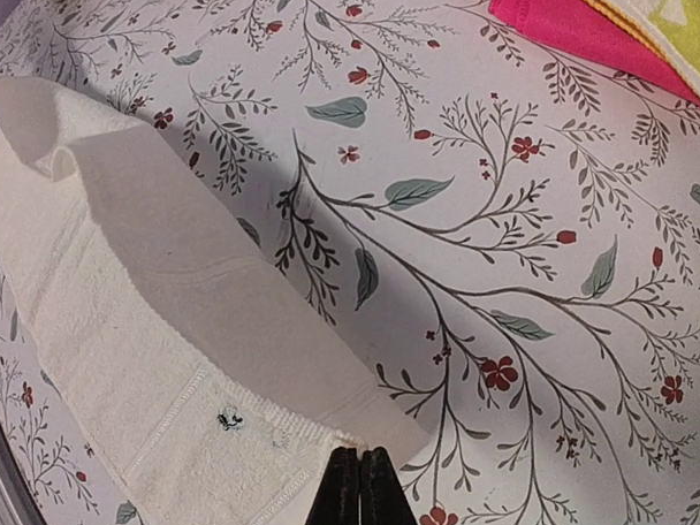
Which is further off, the point at column 619, row 312 or the point at column 213, row 90?
1: the point at column 619, row 312
2: the point at column 213, row 90
2: the point at column 213, row 90
What is the depth value of the point at column 579, row 200?
1: 26.6 cm
2: 44.1 cm
3: 16.1 cm
3: 16.1 cm
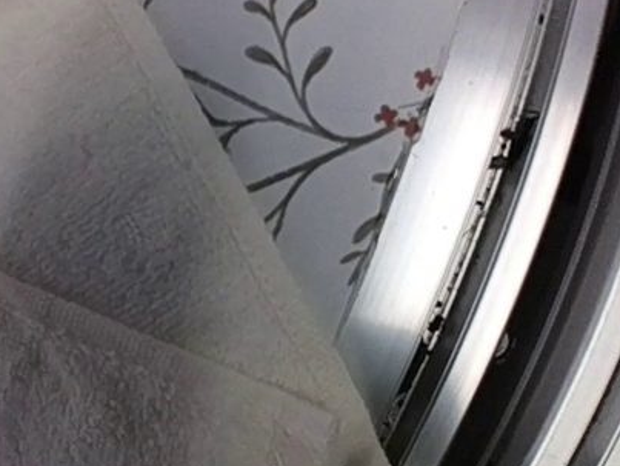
What is the depth value of the point at column 528, row 80?
1: 24.6 cm
2: 38.4 cm
3: 15.8 cm
4: 10.2 cm
4: 10.2 cm
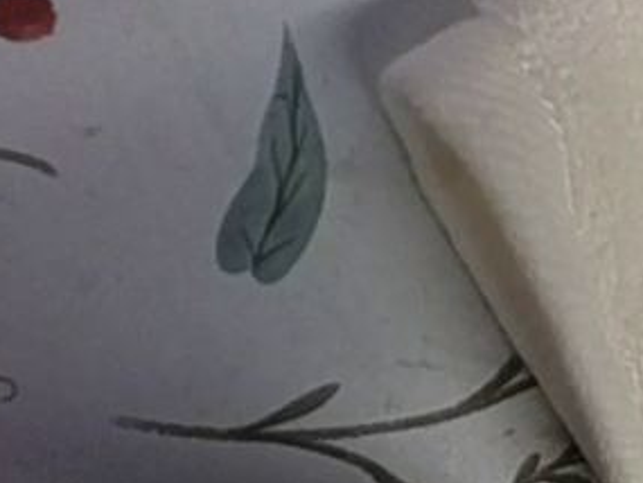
What is the depth value of the point at column 592, row 91?
1: 3.8 cm
2: 8.1 cm
2: 8.1 cm
